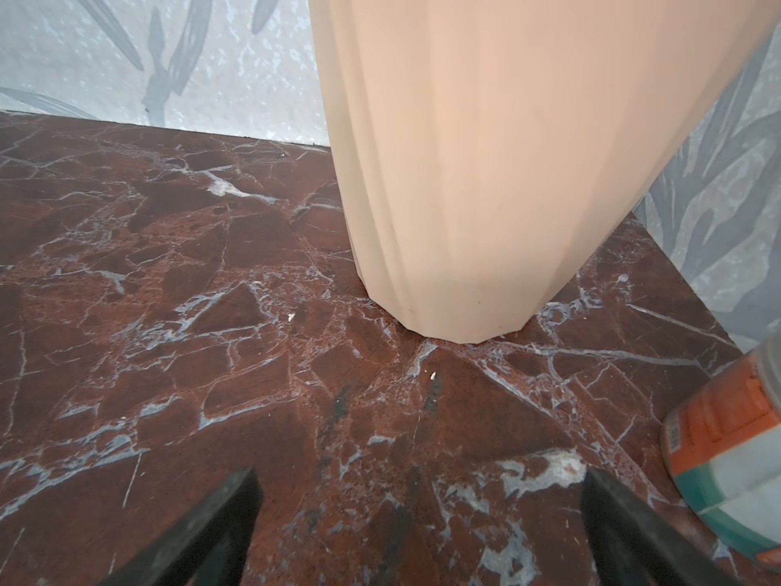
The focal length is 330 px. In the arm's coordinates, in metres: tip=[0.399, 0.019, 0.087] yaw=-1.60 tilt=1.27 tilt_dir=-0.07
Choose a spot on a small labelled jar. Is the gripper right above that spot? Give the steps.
Small labelled jar: pixel (780, 444)
Where the gripper would land: (392, 547)
Error right in the image ≈ 0.157 m
Error up in the image ≈ 0.024 m
Image right, in the arm's axes = (cos(yaw), sin(yaw)) = (cos(-1.60), sin(-1.60)) = (-0.029, -1.000)
Image up, in the arm's axes = (-sin(yaw), cos(yaw)) = (1.000, -0.029)
Move = error right * image right + error up * image up = 0.157 * (-0.029, -1.000) + 0.024 * (1.000, -0.029) = (0.019, -0.158) m
New position = tip + move = (0.399, 0.019) + (0.019, -0.158) = (0.418, -0.139) m
Distance to move = sqrt(0.019^2 + (-0.158)^2) = 0.159 m
Lined up (within 0.02 m)? 0.159 >= 0.02, so no
